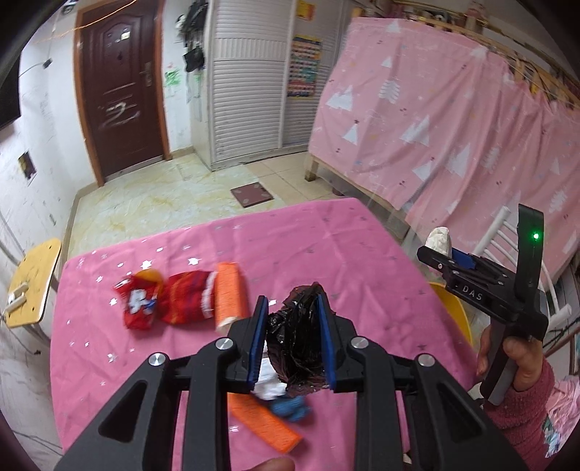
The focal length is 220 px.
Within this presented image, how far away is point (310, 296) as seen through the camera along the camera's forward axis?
11.4 centimetres

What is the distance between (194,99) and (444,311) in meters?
2.236

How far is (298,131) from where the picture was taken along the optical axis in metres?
2.194

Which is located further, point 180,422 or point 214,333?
point 214,333

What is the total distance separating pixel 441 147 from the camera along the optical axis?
99.3 centimetres

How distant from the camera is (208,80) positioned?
1.271 metres

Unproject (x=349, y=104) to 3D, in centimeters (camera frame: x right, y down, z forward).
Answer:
(40.2, -99.5, 128.6)

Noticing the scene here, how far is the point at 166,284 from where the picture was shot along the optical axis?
237 mm

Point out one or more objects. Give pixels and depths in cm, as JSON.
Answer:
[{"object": "small blue scrap", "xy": [290, 408], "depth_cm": 15.6}, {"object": "orange box", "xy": [229, 295], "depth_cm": 22.9}, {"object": "crumpled black plastic bag", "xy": [299, 341], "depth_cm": 9.9}]

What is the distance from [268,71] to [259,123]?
1.712ft

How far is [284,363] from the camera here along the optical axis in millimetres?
99

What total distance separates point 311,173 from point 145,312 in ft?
6.052

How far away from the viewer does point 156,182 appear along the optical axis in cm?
172.9

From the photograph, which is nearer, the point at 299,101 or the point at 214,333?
the point at 214,333

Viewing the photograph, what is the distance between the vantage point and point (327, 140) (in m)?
1.529

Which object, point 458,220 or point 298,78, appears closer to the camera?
point 458,220

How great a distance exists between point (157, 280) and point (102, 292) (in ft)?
0.358

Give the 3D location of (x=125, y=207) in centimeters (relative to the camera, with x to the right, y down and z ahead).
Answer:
(-137.9, -33.2, 146.0)
